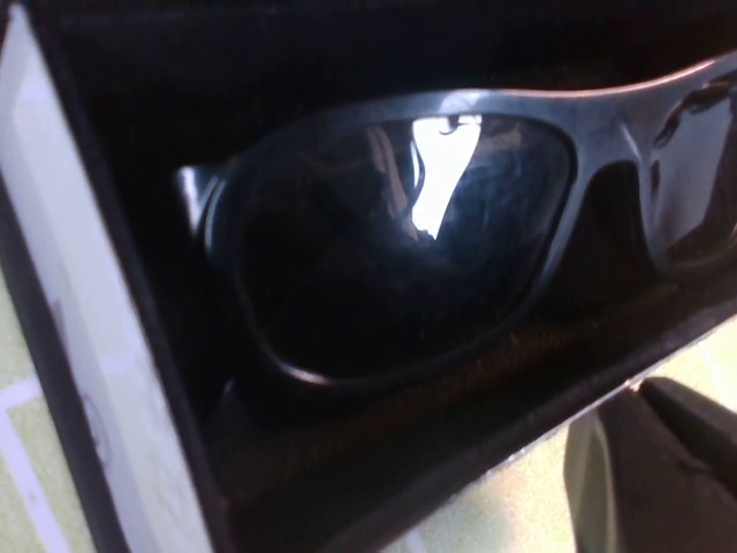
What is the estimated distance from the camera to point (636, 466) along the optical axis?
0.085 m

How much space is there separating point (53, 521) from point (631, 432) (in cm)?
7.8

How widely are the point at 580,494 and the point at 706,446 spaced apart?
2.3 cm

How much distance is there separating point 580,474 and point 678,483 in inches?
1.08

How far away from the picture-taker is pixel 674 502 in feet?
0.252

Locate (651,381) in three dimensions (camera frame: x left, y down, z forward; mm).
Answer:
(-45, 15, 110)

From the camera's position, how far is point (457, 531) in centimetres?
10.6

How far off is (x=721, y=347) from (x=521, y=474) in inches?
3.00

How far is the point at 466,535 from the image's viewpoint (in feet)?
0.351

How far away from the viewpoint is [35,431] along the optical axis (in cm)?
9.6

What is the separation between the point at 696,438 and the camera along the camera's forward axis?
92 mm

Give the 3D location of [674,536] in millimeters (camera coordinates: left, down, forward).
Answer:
(-31, 25, 71)

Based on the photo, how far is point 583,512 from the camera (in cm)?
10.5

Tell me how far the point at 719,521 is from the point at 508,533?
1.67 inches

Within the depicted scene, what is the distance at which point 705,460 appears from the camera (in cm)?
8.7

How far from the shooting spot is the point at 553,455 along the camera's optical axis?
0.119 m

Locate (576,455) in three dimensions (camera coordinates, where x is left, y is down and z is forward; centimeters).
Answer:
(-3.4, 2.7, 11.1)
